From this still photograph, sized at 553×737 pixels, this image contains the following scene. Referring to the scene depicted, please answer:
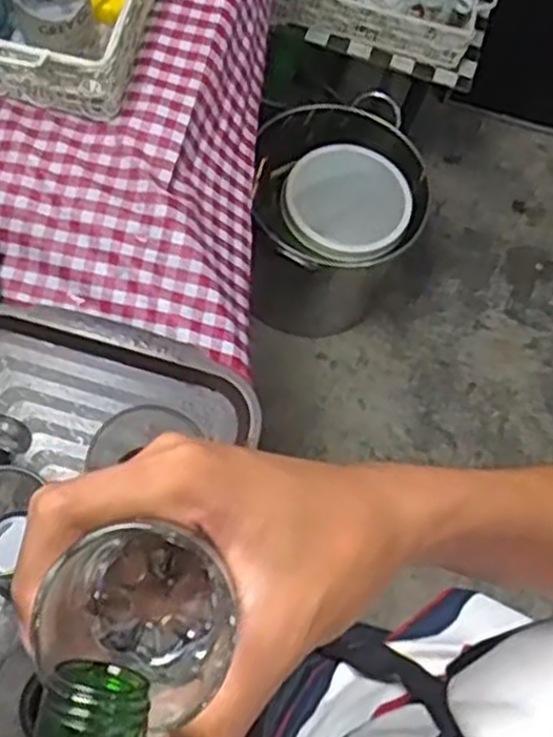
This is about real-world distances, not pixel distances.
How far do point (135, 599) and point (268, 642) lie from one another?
0.055 m

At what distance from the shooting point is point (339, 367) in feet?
5.294

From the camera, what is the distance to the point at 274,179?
59.20 inches

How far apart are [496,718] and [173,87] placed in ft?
2.230

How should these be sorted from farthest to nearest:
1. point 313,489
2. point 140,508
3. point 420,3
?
point 420,3
point 313,489
point 140,508

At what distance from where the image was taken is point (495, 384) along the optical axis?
1629mm

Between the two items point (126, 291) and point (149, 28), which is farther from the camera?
point (149, 28)

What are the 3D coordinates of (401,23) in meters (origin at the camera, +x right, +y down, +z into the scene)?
(0.205, -0.573, 1.326)

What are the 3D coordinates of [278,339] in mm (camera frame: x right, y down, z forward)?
(0, -61, 1598)

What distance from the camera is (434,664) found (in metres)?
0.524

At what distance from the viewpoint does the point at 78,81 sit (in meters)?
0.768

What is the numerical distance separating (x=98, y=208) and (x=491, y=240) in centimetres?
118.8

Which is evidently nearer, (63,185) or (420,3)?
(63,185)

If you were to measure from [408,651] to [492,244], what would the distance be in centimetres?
136.1

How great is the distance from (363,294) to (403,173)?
12.39 inches

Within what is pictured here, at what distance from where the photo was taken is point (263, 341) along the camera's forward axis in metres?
1.589

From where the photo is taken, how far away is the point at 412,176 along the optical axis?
139.5cm

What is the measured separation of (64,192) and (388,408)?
36.15 inches

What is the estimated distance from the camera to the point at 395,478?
0.302 meters

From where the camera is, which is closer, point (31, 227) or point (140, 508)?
point (140, 508)

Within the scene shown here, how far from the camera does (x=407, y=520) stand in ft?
0.950

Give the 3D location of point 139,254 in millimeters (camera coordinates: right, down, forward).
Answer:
(-134, -111, 772)

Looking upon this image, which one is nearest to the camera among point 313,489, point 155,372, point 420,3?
point 313,489
